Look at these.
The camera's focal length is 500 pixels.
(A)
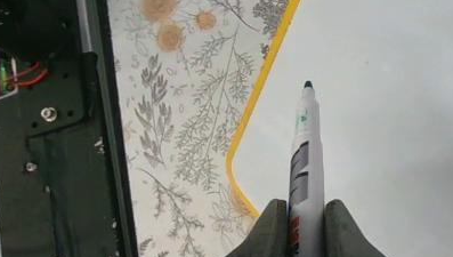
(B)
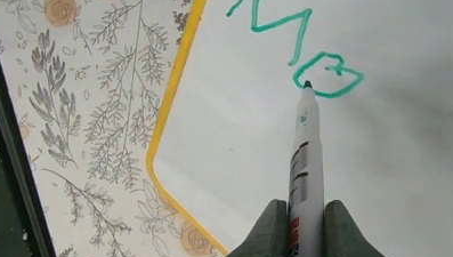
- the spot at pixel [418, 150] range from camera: 19.1 centimeters.
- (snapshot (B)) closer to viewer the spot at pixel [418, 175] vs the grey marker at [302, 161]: The grey marker at [302, 161].
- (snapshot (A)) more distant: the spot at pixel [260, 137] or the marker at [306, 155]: The spot at pixel [260, 137].
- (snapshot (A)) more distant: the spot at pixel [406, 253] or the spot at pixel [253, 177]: The spot at pixel [253, 177].
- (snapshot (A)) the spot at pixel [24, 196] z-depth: 50.9 centimeters.
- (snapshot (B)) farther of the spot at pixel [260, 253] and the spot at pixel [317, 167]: The spot at pixel [317, 167].
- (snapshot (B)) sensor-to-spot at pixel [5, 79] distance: 44.1 centimeters.
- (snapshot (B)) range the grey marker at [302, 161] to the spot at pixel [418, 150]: 7.1 centimeters.
